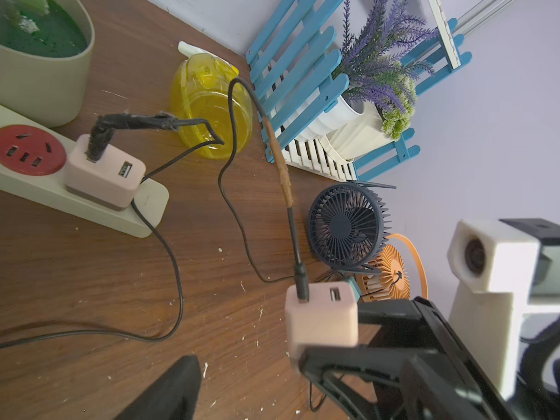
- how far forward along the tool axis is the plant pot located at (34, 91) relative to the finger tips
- about 13.6cm
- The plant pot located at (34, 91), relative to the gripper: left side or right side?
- left
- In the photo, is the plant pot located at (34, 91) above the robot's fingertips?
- yes
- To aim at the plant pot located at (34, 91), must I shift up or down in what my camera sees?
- up
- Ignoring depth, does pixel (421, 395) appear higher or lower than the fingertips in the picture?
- lower
